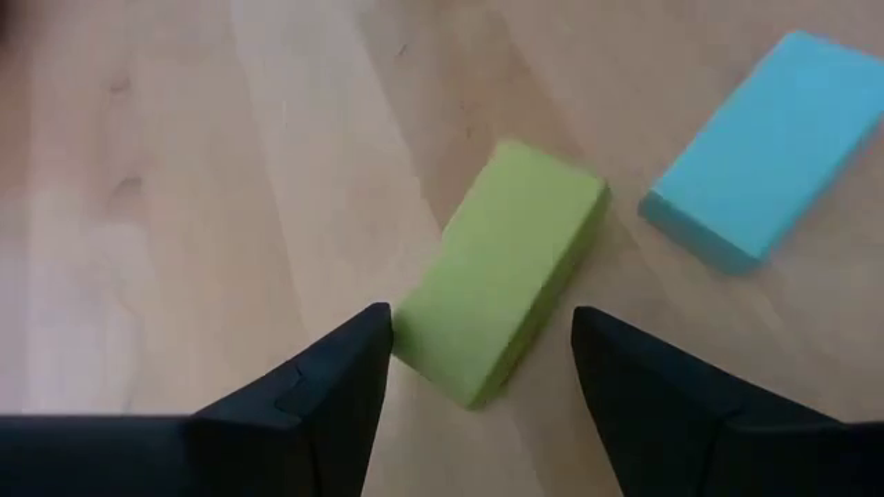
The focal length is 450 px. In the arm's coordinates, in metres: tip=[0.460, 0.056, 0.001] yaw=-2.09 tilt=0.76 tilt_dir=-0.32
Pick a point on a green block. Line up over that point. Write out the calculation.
Green block: at (471, 316)
Where the gripper would land: (486, 330)
Gap right in the image ≈ -0.002 m
Gap up in the image ≈ 0.002 m
Image right, in the arm's axes = (cos(yaw), sin(yaw)) = (cos(-2.09), sin(-2.09)) = (-0.496, -0.868)
Image up, in the arm's axes = (-sin(yaw), cos(yaw)) = (0.868, -0.496)
Move = gap right × image right + gap up × image up = -0.002 × (-0.496, -0.868) + 0.002 × (0.868, -0.496) = (0.003, 0.001) m
New position = tip + move = (0.460, 0.056) + (0.003, 0.001) = (0.463, 0.057) m
Distance to move = √(0.003² + 0.001²) = 0.003 m
Lined up to begin with (within 0.02 m)? 0.003 < 0.02, so yes
